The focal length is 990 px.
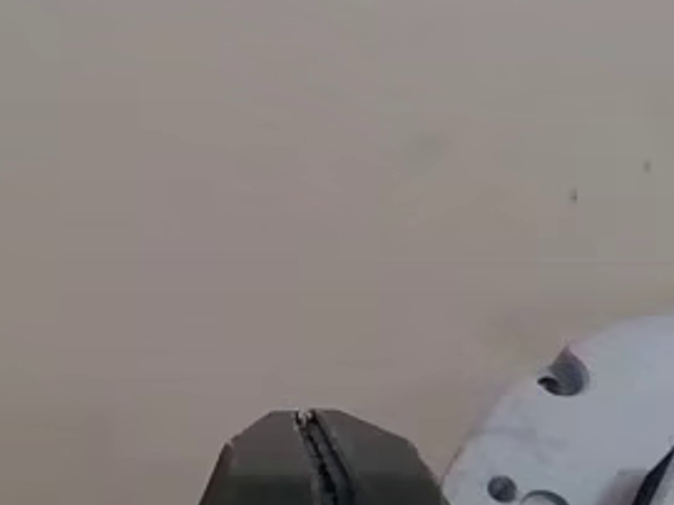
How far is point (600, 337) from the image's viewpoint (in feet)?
0.456

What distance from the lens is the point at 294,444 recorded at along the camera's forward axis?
84 mm

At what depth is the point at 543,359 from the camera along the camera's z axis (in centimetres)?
17.4

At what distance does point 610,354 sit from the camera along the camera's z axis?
13.5cm

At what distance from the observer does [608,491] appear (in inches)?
4.54

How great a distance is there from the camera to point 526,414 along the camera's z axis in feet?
0.411

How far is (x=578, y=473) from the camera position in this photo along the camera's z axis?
117mm
